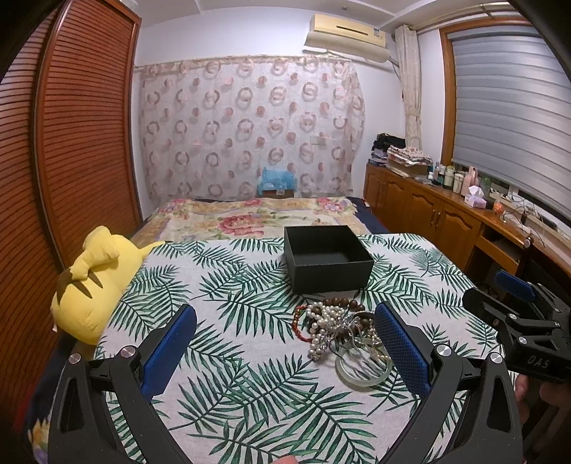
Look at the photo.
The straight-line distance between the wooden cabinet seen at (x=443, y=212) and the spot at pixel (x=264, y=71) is 196.9 cm.
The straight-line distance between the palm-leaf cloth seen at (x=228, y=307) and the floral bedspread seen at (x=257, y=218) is 103.9 cm.
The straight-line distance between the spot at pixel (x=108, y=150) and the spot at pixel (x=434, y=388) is 132.4 cm.
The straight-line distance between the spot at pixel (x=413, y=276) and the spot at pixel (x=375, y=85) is 236.3 cm.
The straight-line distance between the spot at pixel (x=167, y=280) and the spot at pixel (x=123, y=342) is 14.6 cm.
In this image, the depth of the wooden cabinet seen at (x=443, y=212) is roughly 122.0 cm.
